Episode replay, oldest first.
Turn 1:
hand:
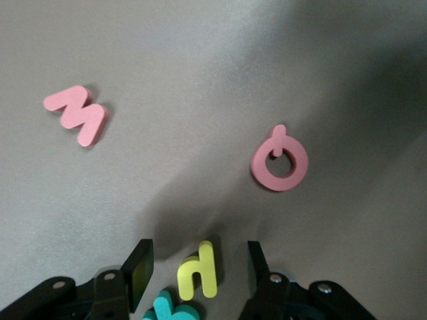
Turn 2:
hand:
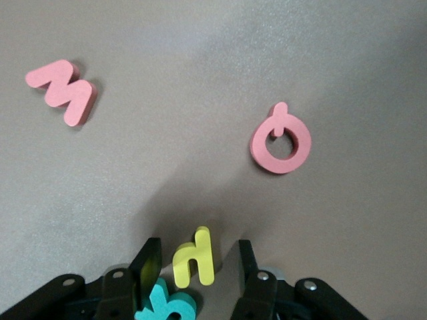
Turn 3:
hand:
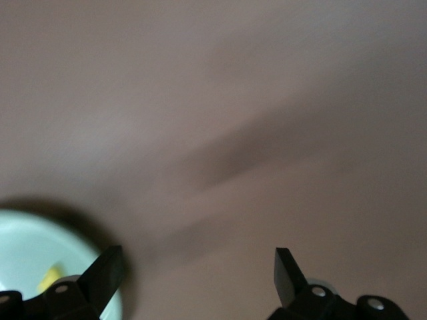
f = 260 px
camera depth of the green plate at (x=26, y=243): 25.7 cm
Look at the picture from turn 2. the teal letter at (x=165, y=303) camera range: 15.0 cm
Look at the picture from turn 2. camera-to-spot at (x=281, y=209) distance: 15.4 cm
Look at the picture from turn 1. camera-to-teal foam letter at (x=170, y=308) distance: 15.7 cm
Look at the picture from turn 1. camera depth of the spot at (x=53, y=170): 15.6 cm
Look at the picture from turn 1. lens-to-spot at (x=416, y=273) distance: 16.6 cm
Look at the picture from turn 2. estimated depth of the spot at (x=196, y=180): 15.1 cm
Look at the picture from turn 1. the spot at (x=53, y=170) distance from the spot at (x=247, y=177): 11.9 cm
